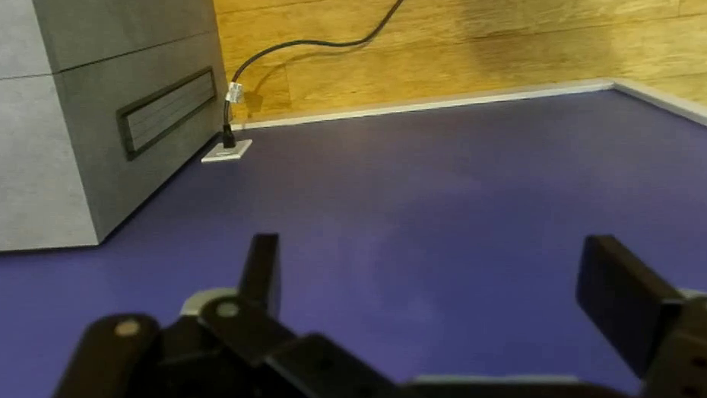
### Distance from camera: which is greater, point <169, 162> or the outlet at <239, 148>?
the outlet at <239, 148>

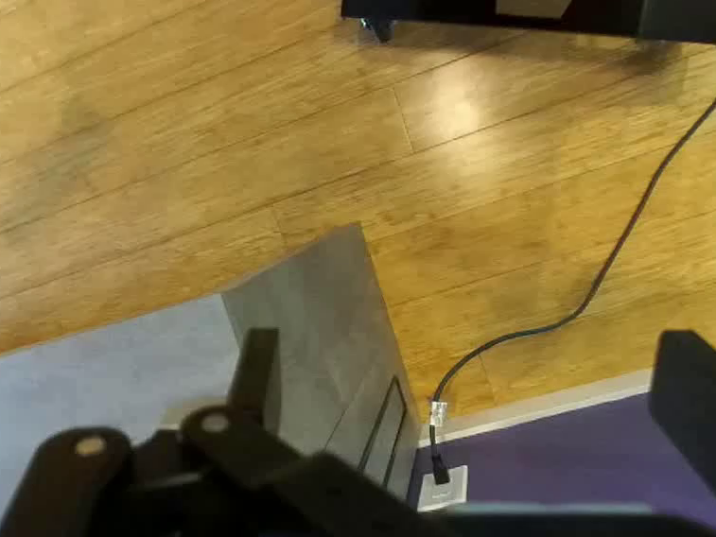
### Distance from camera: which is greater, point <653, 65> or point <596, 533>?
point <653, 65>

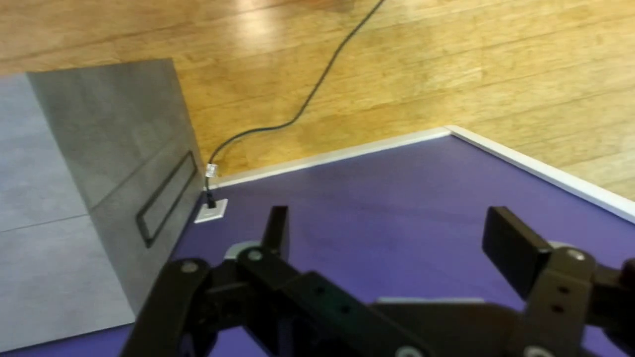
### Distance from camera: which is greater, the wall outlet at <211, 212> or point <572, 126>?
point <572, 126>

